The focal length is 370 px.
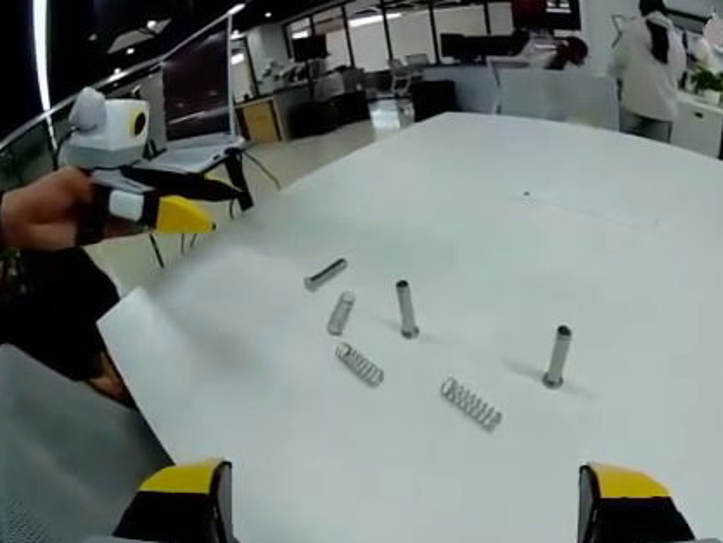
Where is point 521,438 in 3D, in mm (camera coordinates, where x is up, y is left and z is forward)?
(-117, -113, 222)

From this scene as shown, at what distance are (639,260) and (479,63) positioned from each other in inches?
194.30

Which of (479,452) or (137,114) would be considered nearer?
(479,452)

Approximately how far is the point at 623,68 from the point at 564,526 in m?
2.512

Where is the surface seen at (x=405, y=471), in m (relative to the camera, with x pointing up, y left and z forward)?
(-0.137, -0.028, 0.224)

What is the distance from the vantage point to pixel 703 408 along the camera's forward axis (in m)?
0.182

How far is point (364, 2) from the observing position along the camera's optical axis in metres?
4.923

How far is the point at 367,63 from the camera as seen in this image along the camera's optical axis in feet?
17.362

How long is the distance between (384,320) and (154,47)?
21.971 ft

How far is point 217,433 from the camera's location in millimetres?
283

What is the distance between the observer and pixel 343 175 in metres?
0.763

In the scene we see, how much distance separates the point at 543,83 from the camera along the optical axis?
107.6 centimetres

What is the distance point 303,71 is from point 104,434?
5703 mm

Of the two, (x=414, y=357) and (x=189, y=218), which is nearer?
(x=189, y=218)

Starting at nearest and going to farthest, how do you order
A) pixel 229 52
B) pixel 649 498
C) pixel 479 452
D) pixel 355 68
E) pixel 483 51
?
1. pixel 649 498
2. pixel 479 452
3. pixel 229 52
4. pixel 483 51
5. pixel 355 68

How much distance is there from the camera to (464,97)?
4201 millimetres

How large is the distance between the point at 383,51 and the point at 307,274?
5.991 metres

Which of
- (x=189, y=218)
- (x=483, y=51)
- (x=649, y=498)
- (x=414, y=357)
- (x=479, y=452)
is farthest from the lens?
(x=483, y=51)

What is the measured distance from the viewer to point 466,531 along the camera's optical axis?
0.178 m

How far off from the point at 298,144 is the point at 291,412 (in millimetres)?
4926

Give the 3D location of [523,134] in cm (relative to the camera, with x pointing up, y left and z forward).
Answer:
(37.1, -41.1, 84.6)

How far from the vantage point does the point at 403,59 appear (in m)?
5.106
